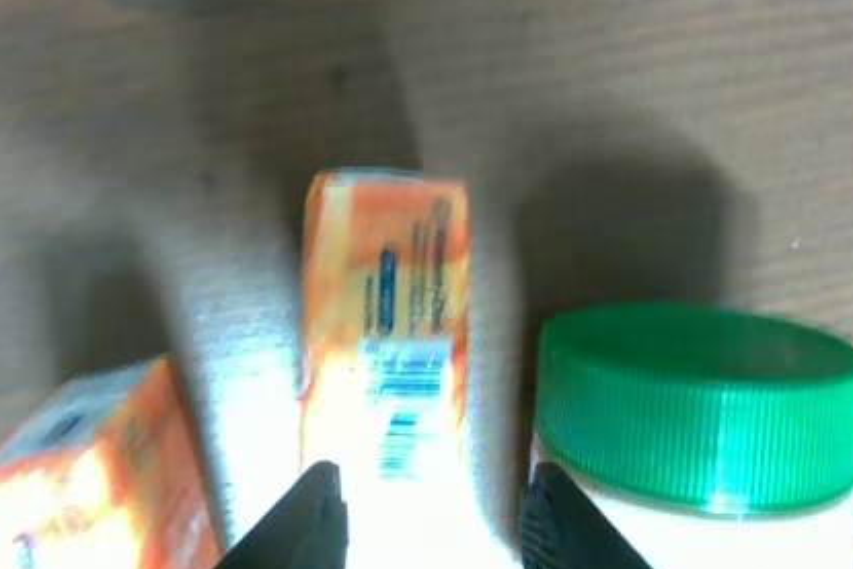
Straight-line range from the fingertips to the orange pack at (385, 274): 4cm.
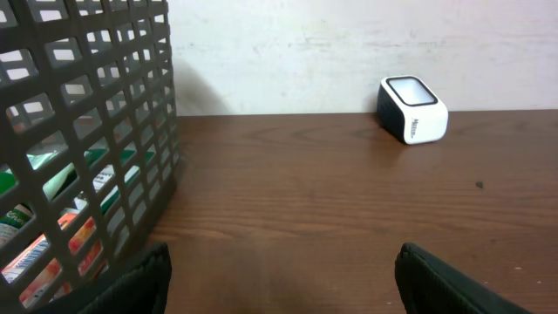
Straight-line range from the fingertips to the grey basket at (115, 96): 21cm.
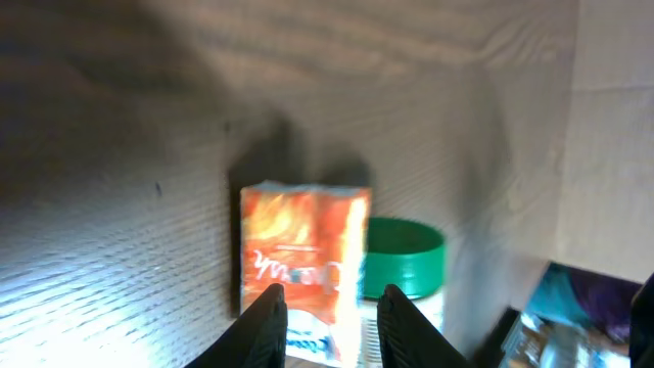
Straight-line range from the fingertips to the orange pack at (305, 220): 4cm.
